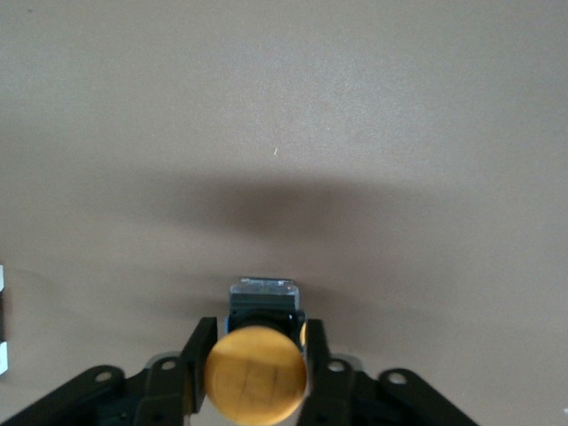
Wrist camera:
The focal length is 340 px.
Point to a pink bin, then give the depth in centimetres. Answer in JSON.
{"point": null, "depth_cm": null}
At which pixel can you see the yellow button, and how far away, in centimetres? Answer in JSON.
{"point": [255, 373], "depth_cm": 13}
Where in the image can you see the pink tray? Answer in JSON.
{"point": null}
